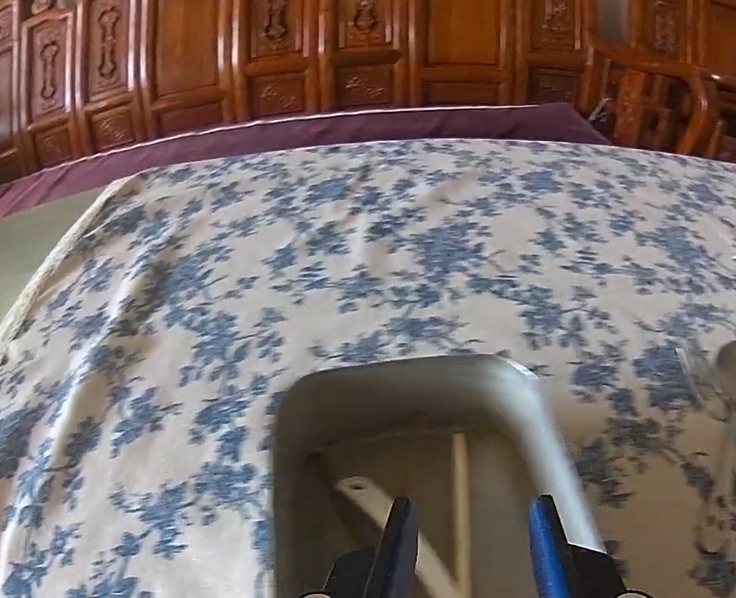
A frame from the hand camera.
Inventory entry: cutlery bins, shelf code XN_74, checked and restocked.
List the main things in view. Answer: Gripper fingers, grey container, thin pale utensils or sticks, shiny cutlery, floral cloth, purple cloth, carved wood
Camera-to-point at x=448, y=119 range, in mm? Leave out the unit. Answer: 1088
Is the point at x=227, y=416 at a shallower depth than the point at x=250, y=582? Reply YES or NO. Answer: NO
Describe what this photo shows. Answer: A gripper with two dark fingers, one of them partly blue, is above a grey container holding thin pale utensils or sticks. The container sits on a cream cloth with blue flowers, and some shiny cutlery lies at the right edge. Carved, polished wooden furniture or panelling stands in the background.
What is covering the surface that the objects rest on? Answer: They rest on a pale cloth with a blue floral pattern.
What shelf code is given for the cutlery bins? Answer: XN_74
